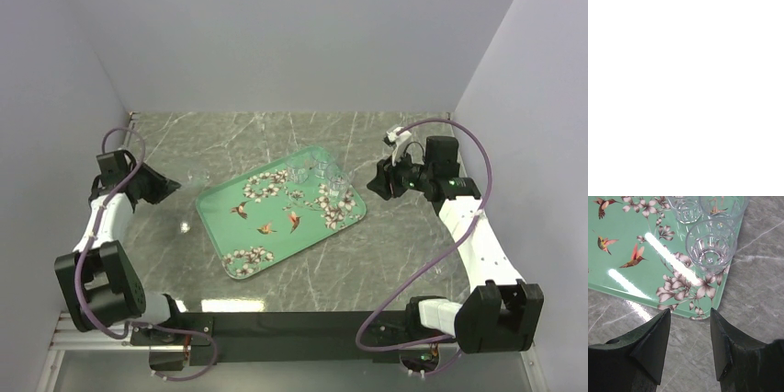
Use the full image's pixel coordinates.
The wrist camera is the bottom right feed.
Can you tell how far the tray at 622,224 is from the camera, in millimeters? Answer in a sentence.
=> From the lens, the tray at 622,224 is about 387 mm away.
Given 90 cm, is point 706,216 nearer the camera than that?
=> yes
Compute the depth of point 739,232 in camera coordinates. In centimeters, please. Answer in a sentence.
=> The distance from the camera to point 739,232 is 34.7 cm.
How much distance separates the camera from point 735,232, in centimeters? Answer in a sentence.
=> The range from the camera to point 735,232 is 33.9 cm.
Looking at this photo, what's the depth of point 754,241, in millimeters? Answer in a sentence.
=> Point 754,241 has a depth from the camera of 339 mm.
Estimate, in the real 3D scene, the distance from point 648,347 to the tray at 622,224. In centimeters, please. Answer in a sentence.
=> The distance of point 648,347 from the tray at 622,224 is about 38.2 cm.
